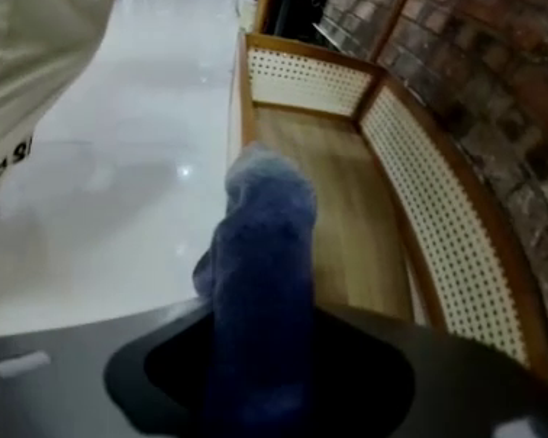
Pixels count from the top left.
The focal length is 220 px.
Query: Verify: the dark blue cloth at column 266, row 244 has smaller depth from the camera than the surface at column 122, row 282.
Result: yes
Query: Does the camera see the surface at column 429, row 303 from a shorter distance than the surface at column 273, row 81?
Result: yes
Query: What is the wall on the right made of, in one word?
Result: Brick
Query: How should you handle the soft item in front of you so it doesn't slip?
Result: Grip a thick, bunched part of it firmly and lift it slowly so it doesn't slide out.
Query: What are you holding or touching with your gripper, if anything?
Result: A blue cloth
